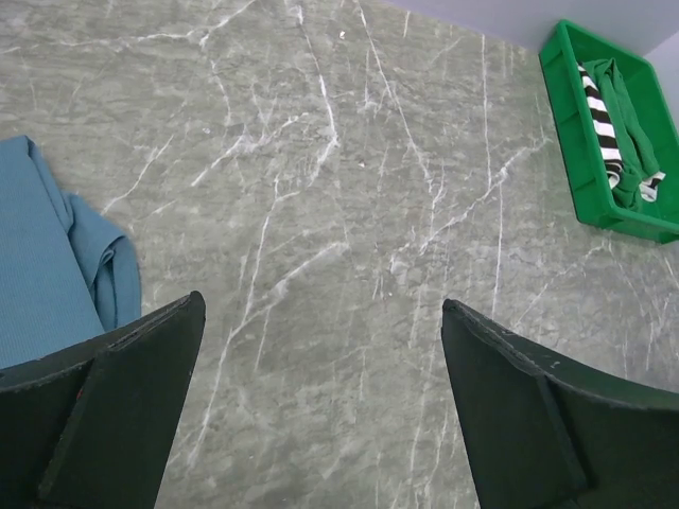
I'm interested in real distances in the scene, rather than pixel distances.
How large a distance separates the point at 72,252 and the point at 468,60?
24.12 inches

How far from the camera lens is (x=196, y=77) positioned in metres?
0.441

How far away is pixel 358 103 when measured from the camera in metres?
0.523

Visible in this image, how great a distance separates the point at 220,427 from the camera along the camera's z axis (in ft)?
1.113

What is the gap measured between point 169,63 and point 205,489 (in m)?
0.409

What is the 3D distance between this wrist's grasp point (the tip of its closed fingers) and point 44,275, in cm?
24.2

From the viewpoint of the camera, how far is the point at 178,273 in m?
0.367

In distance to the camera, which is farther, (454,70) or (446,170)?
(454,70)

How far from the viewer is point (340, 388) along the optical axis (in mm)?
391

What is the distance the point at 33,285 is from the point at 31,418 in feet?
0.878

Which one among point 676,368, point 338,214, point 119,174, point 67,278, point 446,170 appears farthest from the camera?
point 676,368

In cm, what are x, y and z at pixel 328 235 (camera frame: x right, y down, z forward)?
(-1.0, -2.3, 44.1)

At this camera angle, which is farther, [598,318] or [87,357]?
[598,318]

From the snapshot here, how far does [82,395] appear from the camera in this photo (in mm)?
80

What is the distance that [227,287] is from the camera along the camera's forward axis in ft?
1.248

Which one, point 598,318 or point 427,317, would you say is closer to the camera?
point 427,317

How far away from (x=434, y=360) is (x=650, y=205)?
565mm

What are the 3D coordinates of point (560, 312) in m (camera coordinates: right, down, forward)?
(0.294, 0.073, 0.544)

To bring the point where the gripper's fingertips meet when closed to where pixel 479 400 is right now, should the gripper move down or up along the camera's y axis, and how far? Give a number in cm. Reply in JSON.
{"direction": "down", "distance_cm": 2.0}

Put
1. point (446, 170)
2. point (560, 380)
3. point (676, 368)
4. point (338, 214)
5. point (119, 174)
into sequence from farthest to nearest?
1. point (676, 368)
2. point (446, 170)
3. point (338, 214)
4. point (119, 174)
5. point (560, 380)

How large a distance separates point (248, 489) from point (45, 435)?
12.05 inches

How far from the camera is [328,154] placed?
0.477 metres

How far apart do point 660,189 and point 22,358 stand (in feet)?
3.020

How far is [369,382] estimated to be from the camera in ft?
1.327

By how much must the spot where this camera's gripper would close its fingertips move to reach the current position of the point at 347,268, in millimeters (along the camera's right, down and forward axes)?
(16, -6, 288)

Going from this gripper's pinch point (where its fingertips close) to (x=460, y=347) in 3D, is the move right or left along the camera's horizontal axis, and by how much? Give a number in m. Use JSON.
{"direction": "right", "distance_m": 0.043}

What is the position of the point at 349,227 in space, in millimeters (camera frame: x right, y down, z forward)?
(13, -33, 456)
